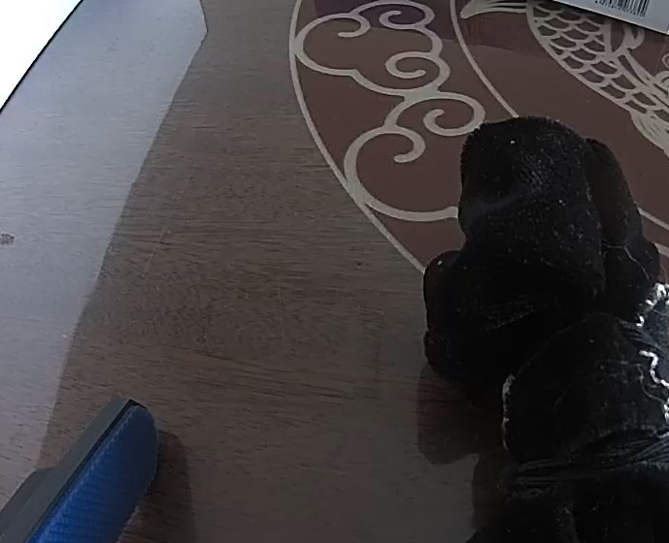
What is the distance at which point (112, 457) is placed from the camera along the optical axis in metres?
0.097

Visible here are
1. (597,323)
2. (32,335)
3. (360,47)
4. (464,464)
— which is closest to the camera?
(597,323)

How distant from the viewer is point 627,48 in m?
0.176

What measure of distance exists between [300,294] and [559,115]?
9.1cm

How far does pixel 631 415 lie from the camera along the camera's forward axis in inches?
2.91

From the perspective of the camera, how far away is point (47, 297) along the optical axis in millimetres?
144

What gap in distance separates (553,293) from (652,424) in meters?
0.025

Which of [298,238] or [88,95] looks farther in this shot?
[88,95]

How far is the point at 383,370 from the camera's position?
125mm

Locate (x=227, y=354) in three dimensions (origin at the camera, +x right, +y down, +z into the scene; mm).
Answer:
(-24, 18, 131)

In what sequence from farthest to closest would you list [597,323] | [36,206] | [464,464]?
1. [36,206]
2. [464,464]
3. [597,323]

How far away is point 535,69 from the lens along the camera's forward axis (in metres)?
0.172

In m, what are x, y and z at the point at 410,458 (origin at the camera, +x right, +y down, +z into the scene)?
(0.014, 0.037, 0.115)

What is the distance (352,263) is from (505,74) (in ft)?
0.269

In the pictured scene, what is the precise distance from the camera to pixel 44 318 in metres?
0.140

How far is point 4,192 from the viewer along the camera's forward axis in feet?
0.544

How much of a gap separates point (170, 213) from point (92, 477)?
0.266 feet

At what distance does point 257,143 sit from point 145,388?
0.245ft

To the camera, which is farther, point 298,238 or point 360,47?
point 360,47

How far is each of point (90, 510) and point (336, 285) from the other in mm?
74

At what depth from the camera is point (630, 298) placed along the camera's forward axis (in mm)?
85

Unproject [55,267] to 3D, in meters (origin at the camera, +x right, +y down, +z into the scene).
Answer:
(-0.075, 0.000, 0.148)
